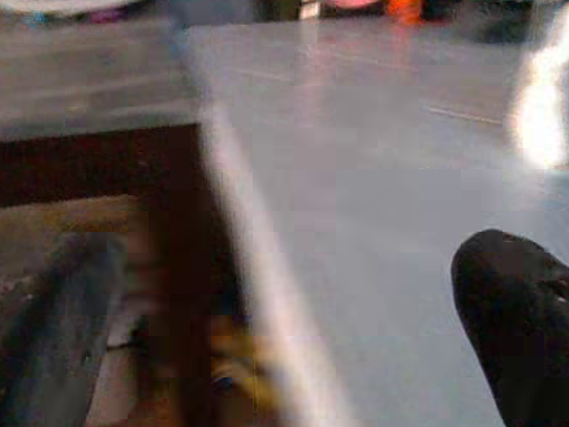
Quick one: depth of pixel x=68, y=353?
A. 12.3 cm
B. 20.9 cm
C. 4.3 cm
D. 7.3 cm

D.

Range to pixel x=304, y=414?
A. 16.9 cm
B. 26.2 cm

A.

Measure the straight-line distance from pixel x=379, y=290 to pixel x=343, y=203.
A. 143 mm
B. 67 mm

B.

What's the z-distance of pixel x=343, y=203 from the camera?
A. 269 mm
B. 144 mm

A.

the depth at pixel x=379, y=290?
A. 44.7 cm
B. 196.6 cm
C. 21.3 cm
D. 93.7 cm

C.

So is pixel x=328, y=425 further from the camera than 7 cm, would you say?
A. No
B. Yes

B.

